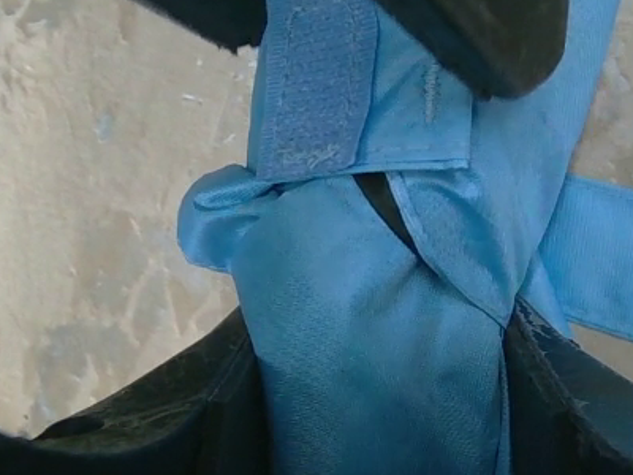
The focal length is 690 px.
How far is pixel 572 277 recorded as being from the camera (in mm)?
139

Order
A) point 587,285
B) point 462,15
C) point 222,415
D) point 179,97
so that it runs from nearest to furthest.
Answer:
point 462,15
point 222,415
point 587,285
point 179,97

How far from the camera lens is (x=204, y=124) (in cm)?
18.1

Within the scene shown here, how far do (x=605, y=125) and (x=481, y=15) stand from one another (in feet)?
0.25

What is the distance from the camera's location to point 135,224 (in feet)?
0.64

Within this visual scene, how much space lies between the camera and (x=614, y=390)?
94 millimetres

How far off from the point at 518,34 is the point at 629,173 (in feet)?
0.23

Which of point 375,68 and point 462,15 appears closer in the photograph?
point 462,15

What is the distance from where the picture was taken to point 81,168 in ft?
0.66

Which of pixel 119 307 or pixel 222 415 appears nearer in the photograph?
pixel 222 415

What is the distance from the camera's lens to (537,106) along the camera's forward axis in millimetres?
99

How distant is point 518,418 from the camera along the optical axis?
104mm

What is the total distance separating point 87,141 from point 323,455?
131mm

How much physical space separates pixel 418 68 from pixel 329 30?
0.01 m

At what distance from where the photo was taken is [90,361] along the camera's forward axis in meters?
0.20

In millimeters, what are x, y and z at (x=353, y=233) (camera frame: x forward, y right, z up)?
(95, 5, 1)

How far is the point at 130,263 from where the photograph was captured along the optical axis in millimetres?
195

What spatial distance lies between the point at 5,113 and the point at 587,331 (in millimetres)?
174

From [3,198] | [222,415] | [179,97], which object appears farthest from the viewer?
[3,198]

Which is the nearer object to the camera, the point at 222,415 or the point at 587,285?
the point at 222,415

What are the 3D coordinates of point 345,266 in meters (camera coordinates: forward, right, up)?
(0.095, 0.004, -0.004)

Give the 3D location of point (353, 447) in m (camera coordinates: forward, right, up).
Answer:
(0.100, 0.006, -0.030)

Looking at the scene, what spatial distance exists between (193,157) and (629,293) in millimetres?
112
